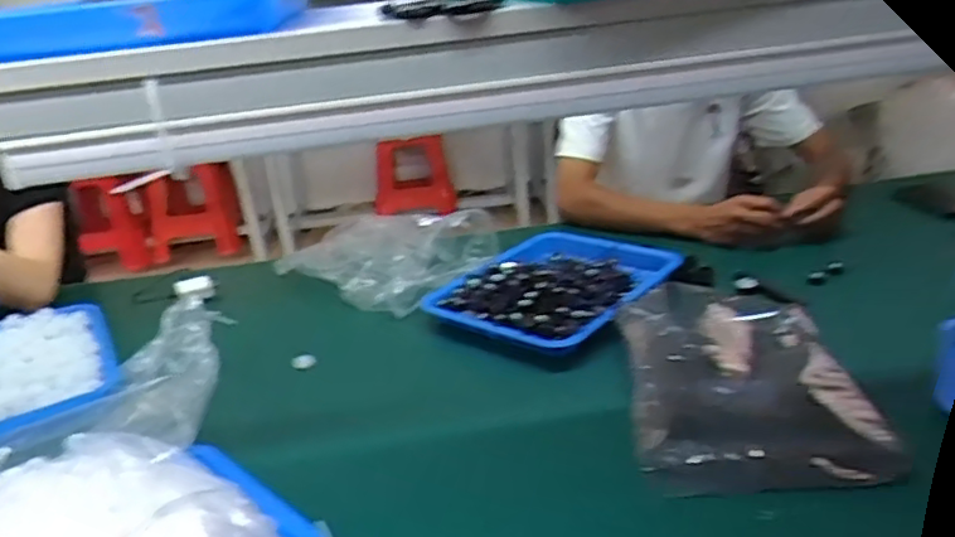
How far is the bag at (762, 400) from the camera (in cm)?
82.8
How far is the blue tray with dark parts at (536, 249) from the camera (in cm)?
107.9
